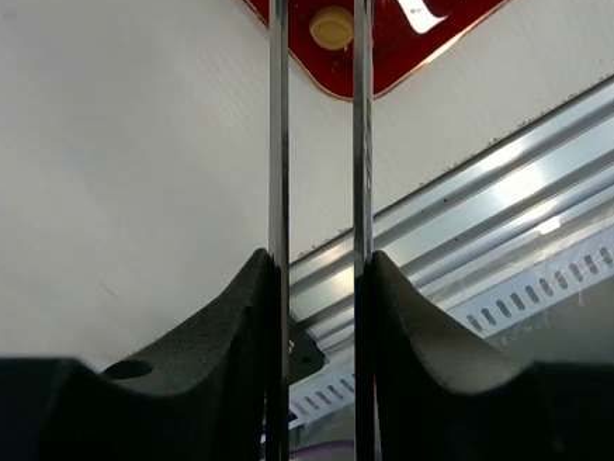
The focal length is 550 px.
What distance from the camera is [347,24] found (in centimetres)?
27.8

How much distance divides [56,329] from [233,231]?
0.163m

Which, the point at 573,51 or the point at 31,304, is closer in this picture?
the point at 573,51

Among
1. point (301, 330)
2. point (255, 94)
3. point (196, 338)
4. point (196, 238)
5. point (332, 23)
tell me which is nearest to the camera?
point (196, 338)

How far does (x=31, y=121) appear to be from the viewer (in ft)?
1.090

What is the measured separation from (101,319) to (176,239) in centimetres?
9.4

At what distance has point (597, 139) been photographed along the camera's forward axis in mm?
317

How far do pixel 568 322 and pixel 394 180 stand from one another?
0.171 metres

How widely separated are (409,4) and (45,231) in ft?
0.892

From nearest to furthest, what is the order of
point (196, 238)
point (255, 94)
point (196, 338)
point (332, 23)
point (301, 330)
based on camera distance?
point (196, 338) < point (332, 23) < point (255, 94) < point (196, 238) < point (301, 330)

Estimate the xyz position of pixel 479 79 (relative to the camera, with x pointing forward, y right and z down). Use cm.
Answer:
(30.3, 9.8, -8.6)

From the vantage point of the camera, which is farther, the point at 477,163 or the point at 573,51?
the point at 477,163

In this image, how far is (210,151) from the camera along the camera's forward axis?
0.336 m

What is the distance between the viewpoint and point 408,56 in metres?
0.289

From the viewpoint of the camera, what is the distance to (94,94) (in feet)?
1.053

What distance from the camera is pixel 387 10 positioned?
28.6 centimetres

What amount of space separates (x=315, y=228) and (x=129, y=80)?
0.470 feet

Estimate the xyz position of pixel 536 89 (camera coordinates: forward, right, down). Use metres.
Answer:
(0.304, 0.131, -0.081)

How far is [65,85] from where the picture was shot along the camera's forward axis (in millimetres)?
319

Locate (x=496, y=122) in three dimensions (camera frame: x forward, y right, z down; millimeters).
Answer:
(316, 112, -63)

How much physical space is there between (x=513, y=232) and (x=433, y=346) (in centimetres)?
29.2

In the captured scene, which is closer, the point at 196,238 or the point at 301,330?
the point at 196,238

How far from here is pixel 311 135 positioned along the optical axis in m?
0.327
